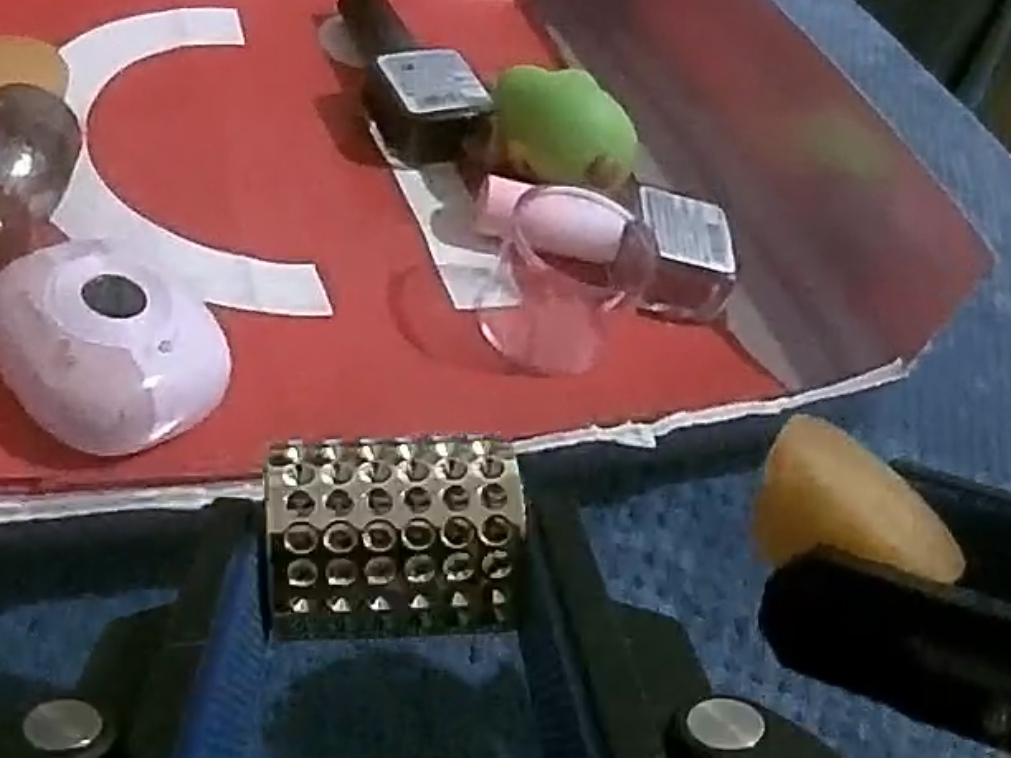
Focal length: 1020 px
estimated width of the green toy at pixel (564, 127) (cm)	4.1
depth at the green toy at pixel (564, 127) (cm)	28.5
